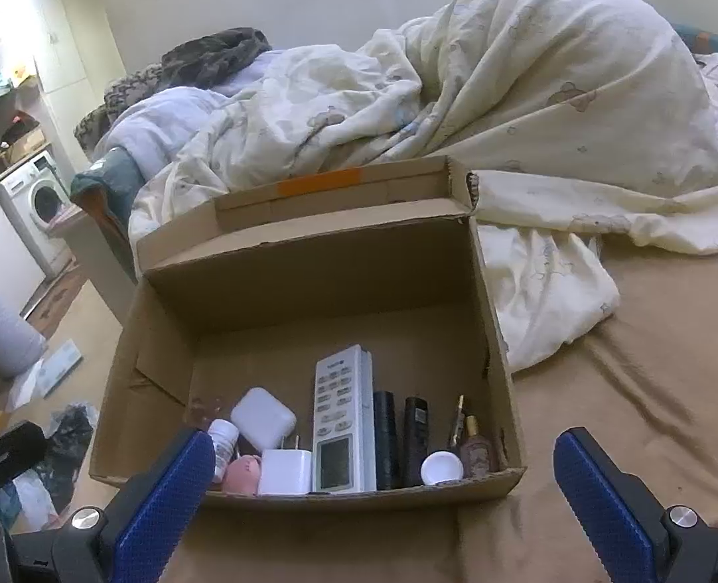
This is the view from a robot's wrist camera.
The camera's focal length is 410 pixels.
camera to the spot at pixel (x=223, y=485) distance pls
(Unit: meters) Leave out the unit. 0.274
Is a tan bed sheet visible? Yes
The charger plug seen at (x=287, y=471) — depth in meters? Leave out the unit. 0.269
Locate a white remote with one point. (x=345, y=420)
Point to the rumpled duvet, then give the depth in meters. (x=524, y=108), 0.434 m
